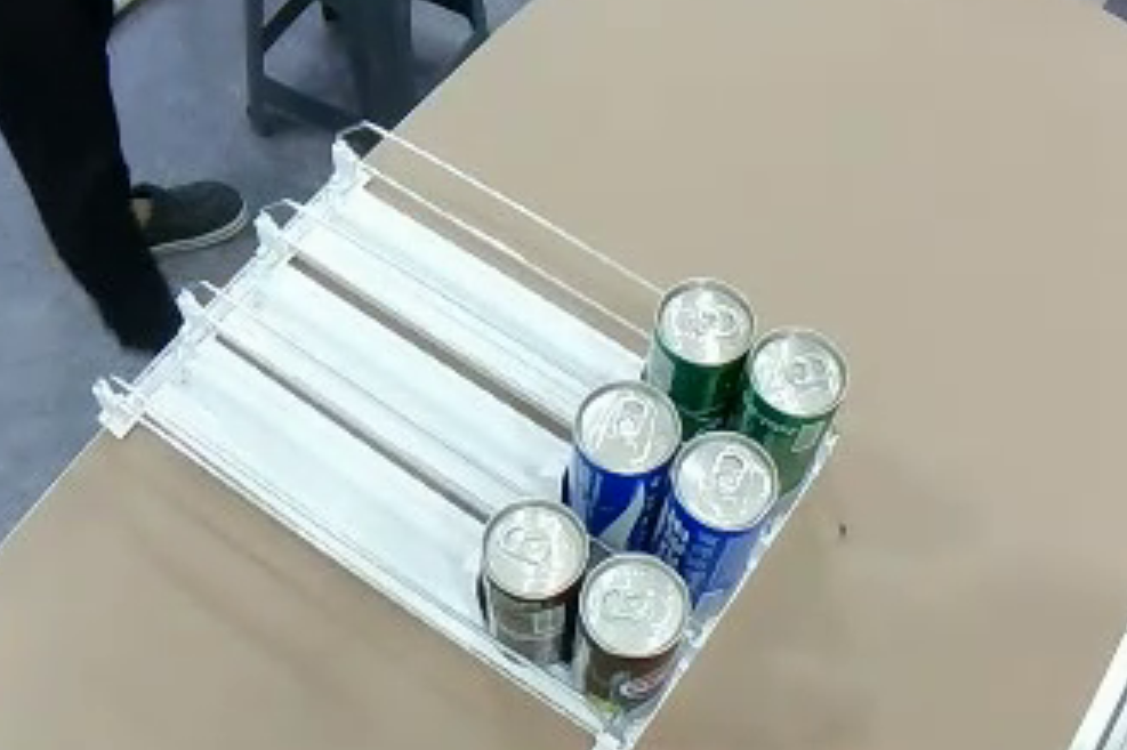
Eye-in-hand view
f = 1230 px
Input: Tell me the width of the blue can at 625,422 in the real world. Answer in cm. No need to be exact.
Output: 4 cm
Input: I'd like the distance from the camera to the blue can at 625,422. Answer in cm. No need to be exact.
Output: 59 cm
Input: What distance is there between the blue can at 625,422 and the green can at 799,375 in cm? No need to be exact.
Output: 9 cm
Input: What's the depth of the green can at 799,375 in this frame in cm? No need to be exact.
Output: 61 cm
